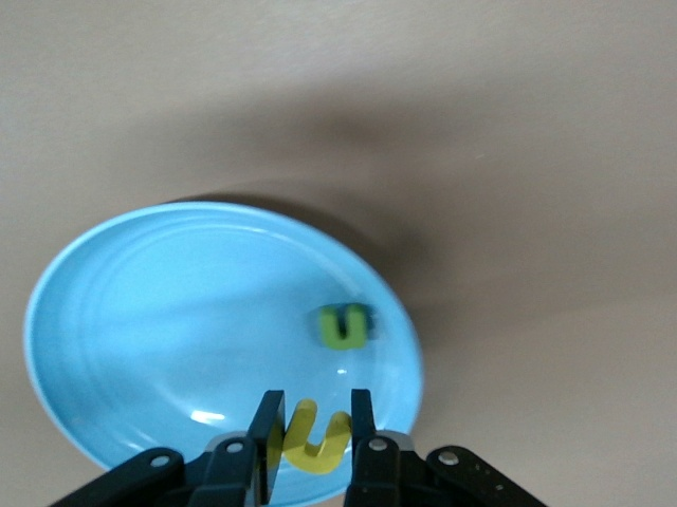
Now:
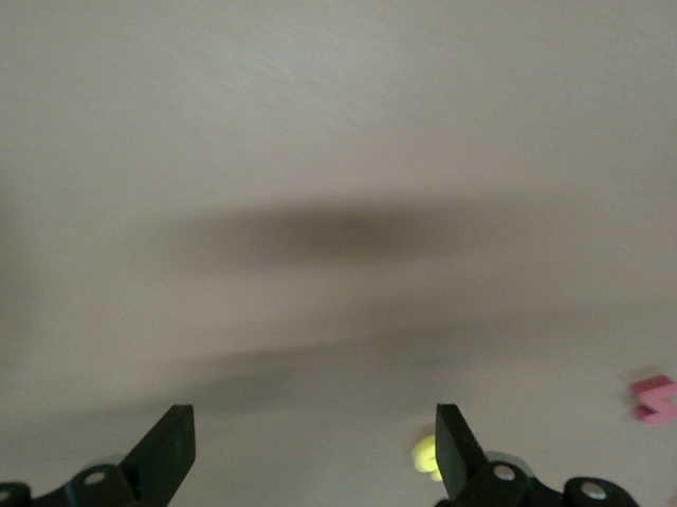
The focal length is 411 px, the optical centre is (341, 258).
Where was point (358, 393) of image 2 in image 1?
out of view
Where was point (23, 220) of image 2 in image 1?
[458, 305]
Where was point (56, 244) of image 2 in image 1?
[481, 322]
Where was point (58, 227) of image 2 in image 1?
[486, 308]
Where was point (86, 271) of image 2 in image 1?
[502, 341]
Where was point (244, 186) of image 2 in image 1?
[661, 261]
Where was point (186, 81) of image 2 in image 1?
[631, 178]
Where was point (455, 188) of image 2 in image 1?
out of view
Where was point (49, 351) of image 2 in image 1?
[457, 401]
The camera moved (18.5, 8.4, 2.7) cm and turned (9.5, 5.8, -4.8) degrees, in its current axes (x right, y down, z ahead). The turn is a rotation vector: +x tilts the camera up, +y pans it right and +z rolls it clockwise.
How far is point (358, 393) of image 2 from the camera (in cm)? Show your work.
In image 1: out of view, so can't triangulate
Depth ~ 22.3 cm
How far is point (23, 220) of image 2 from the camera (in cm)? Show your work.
In image 1: (458, 305)
Lens distortion: small
With the camera's turn undone = (458, 305) rotated by (-9.5, -5.8, 4.8) degrees = (410, 382)
Parallax in x = 410 - 23 = 387 px
Pixels from centre = 410 - 341 = 69 px
Depth = (focal length * move right - pixels from centre * move ahead) / parallax = (411 * 18.5 - 69 * 2.7) / 387 = (7603.5 - 186.3) / 387 = 7417.2 / 387 = 19.2 cm
